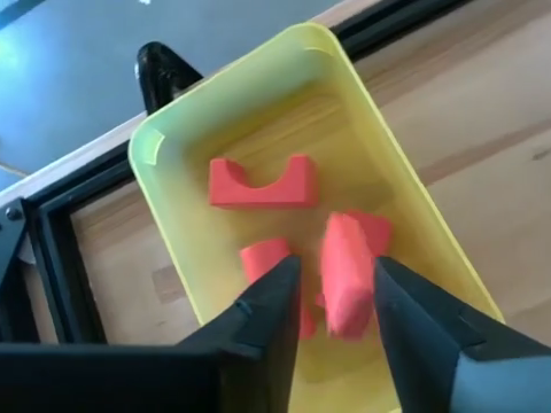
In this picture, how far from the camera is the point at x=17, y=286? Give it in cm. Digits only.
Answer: 29.6
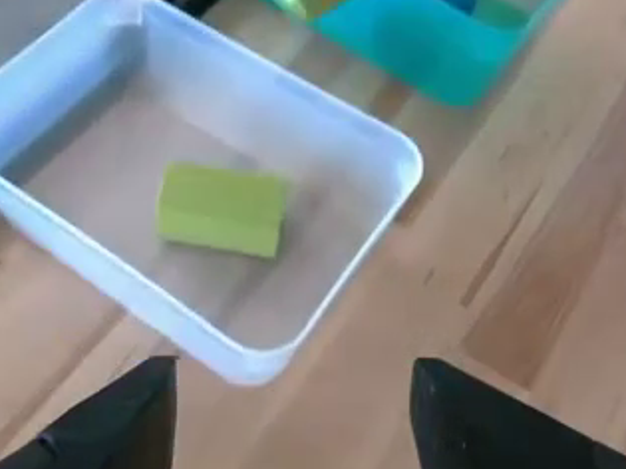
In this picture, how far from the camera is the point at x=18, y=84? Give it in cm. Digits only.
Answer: 29.8
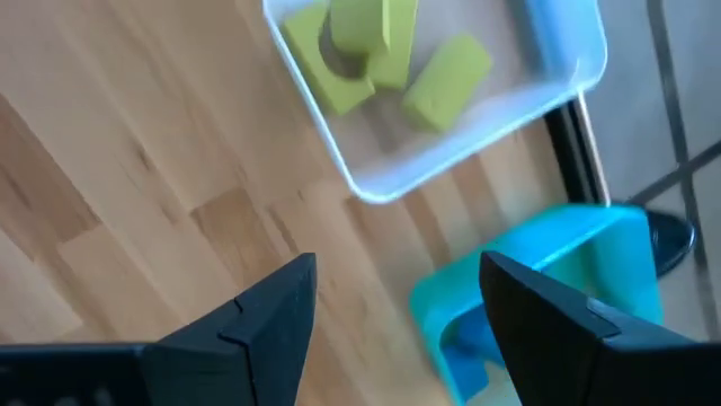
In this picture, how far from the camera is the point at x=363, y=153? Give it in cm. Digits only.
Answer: 26.6
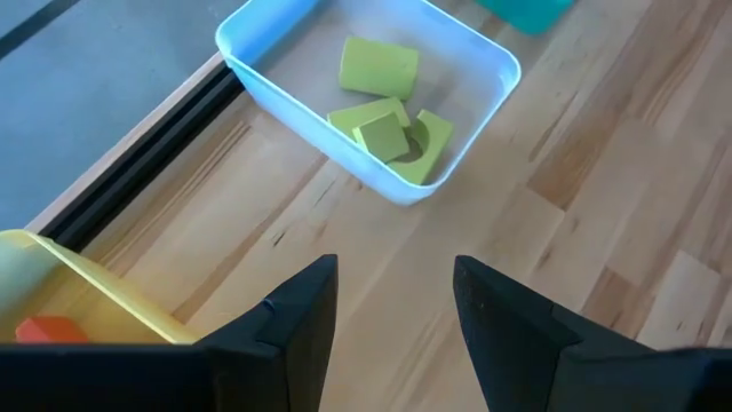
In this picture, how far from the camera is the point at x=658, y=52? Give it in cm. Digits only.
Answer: 35.3
